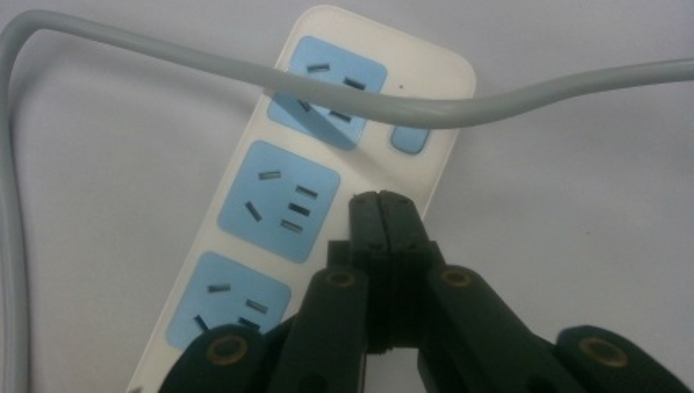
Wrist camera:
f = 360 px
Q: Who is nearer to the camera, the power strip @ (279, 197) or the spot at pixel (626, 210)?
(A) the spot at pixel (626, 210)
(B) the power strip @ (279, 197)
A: B
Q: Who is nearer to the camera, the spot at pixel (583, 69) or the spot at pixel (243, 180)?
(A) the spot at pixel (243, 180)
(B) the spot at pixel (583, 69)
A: A
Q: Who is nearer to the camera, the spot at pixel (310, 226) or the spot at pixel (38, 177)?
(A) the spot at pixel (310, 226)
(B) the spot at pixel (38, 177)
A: A
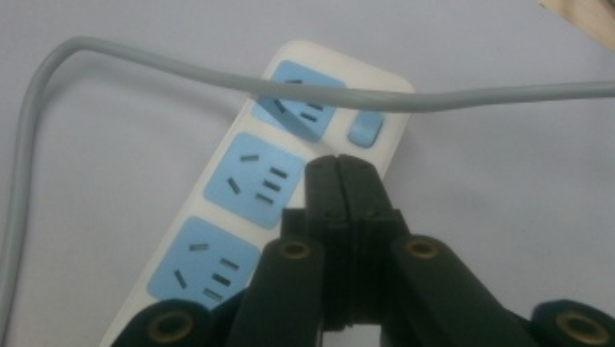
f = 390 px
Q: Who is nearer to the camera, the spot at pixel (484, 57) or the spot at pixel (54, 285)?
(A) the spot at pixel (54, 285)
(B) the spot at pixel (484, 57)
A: A
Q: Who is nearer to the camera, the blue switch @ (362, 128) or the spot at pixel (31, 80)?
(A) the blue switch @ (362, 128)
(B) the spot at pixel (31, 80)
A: A
